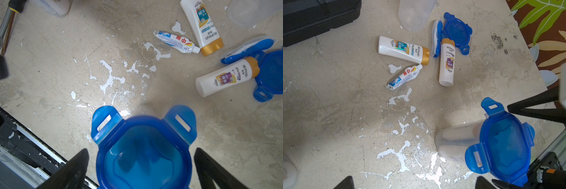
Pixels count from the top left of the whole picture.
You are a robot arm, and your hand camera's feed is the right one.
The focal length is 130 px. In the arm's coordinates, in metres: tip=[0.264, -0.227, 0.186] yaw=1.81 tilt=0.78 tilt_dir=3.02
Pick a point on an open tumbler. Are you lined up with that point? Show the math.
Open tumbler: pixel (414, 12)
Going straight down, the gripper lands at: (386, 161)
Gap right in the picture ≈ 0.042 m
Gap up in the picture ≈ 0.301 m
Picture right, in the arm's axes = (cos(yaw), sin(yaw)) = (cos(1.81), sin(1.81)) = (-0.237, 0.972)
Picture up, in the arm's axes = (-sin(yaw), cos(yaw)) = (-0.972, -0.237)
Move = gap right × picture right + gap up × picture up = 0.042 × (-0.237, 0.972) + 0.301 × (-0.972, -0.237) = (-0.303, -0.031) m
Target = tip + move = (0.264, -0.227) + (-0.303, -0.031) = (-0.039, -0.258) m
Distance to move = √((-0.303)² + (-0.031)²) = 0.305 m
Lined up (within 0.02 m)? 0.305 ≥ 0.02, so no
